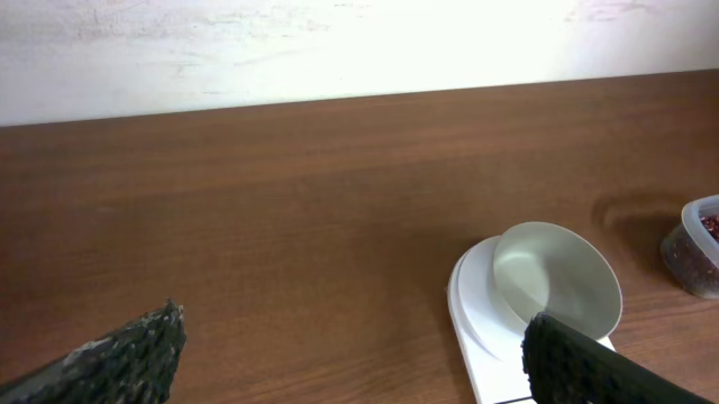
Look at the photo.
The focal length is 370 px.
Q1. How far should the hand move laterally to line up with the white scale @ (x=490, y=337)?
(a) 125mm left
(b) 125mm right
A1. (b)

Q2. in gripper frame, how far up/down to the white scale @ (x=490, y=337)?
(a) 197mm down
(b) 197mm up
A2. (a)

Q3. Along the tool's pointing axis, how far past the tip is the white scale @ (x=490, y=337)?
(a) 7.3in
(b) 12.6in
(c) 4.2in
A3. (a)

